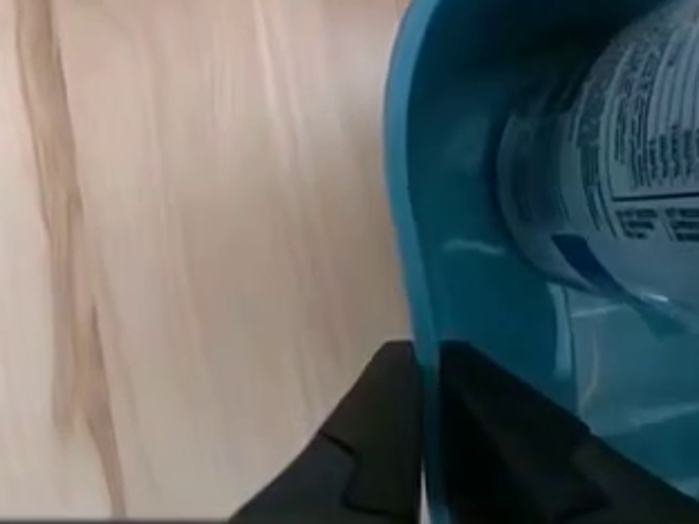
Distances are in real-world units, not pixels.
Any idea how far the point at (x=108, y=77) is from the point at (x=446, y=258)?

Best guess: 9.1 cm.

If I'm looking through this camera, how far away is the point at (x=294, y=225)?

Depth: 17.6 cm.

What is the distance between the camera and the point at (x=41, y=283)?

I'd estimate 17.3 cm.

